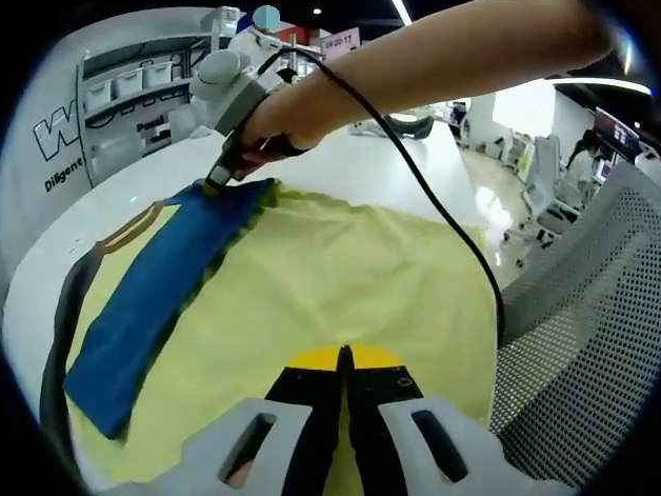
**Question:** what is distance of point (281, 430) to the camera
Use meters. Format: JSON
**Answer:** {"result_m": 0.045}

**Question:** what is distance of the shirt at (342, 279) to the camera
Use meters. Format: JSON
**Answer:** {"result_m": 0.161}

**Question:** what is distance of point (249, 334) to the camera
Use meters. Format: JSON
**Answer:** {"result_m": 0.125}

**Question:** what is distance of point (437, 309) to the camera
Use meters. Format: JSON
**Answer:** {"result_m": 0.140}

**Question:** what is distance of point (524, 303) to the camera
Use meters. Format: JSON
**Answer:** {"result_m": 0.122}

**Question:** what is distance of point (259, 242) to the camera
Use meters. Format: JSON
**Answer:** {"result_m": 0.194}

